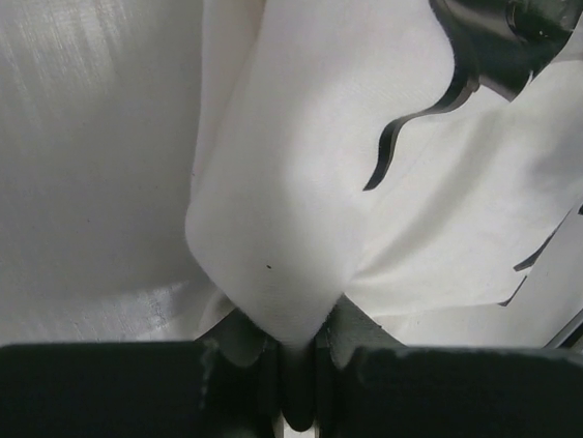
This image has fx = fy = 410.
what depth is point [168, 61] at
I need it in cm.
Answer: 10.0 cm
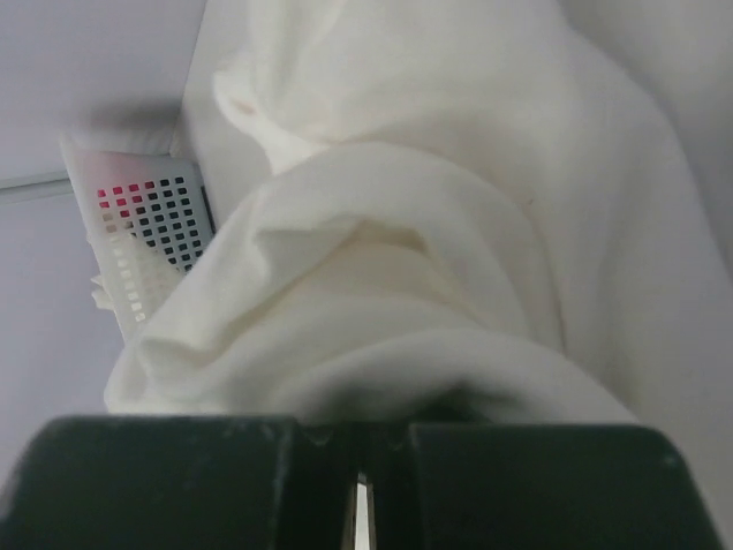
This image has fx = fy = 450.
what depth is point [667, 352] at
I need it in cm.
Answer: 7.3 cm
